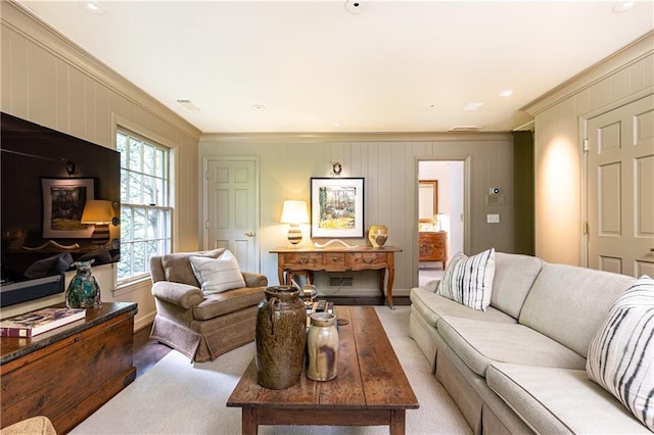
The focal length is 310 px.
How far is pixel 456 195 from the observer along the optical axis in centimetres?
576

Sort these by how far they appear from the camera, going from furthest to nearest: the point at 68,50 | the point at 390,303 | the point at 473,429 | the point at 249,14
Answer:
the point at 390,303, the point at 68,50, the point at 249,14, the point at 473,429

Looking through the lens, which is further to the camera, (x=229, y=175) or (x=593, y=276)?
(x=229, y=175)

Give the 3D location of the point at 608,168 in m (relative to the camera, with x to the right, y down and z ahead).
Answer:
(2.37, -0.41, 2.62)

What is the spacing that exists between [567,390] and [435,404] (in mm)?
870

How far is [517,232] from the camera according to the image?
4.58 meters

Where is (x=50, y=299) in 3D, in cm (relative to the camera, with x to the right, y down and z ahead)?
(-194, 58, 218)

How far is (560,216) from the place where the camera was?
313cm

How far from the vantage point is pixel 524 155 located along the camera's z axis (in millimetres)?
4559

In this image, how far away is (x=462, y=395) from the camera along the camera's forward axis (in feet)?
5.83

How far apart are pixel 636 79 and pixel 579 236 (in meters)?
1.34

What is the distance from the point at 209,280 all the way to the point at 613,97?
3.76m

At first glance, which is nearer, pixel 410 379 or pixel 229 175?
pixel 410 379

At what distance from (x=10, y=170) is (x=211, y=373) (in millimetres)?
1785

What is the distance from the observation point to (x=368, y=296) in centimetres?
457

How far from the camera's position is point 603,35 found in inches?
85.8

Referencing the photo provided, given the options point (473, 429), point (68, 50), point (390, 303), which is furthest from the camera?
point (390, 303)

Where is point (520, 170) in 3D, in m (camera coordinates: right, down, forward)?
(2.83, -0.70, 4.56)

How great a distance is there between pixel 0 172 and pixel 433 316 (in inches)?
112

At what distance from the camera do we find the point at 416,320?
110 inches

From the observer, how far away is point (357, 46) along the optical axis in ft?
7.46

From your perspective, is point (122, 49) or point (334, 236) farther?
point (334, 236)

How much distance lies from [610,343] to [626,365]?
103 mm
